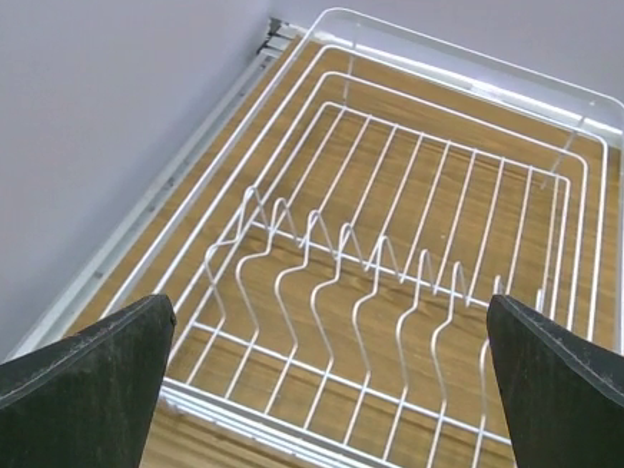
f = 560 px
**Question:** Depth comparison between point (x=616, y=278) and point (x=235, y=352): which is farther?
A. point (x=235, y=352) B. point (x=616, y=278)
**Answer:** B. point (x=616, y=278)

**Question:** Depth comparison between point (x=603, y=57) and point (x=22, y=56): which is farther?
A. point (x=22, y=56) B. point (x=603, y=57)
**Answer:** B. point (x=603, y=57)

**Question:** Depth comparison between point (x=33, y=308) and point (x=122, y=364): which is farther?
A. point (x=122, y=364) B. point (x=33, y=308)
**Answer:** B. point (x=33, y=308)

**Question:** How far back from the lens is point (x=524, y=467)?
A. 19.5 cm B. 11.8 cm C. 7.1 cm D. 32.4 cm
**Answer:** B. 11.8 cm

